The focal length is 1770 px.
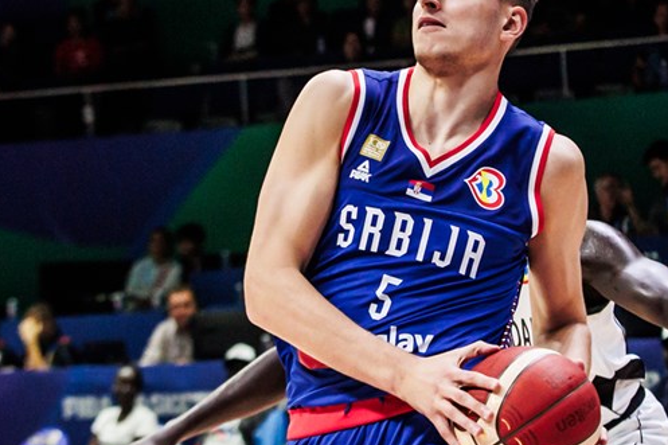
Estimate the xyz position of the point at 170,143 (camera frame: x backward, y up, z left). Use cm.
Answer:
(-1611, 72, 149)

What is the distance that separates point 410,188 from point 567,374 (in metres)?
0.50

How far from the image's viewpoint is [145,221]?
1643 centimetres

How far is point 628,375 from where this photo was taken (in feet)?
16.7

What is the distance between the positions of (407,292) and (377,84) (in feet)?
1.48

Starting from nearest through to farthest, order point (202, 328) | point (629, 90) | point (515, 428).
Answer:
point (515, 428), point (202, 328), point (629, 90)

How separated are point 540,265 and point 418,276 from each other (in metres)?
0.32

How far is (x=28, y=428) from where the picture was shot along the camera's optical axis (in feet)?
41.8

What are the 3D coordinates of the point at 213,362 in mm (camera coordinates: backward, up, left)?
(-11910, -943, 816)

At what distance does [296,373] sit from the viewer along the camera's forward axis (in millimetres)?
3557

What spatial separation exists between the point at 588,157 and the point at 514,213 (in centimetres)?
1126

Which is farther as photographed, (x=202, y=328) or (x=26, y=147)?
(x=26, y=147)

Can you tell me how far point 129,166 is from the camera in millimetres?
16328

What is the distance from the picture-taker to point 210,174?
52.3 ft

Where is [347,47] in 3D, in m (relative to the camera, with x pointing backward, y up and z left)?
(-15.45, 1.52, -0.12)

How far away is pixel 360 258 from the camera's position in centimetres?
346

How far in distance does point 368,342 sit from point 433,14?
710mm

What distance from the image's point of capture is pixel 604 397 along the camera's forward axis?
4.98 m

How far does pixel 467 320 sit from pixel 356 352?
29cm

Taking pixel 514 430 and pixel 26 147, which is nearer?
pixel 514 430

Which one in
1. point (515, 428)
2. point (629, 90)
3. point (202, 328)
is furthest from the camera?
point (629, 90)

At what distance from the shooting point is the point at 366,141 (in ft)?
11.5

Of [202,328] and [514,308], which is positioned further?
[202,328]
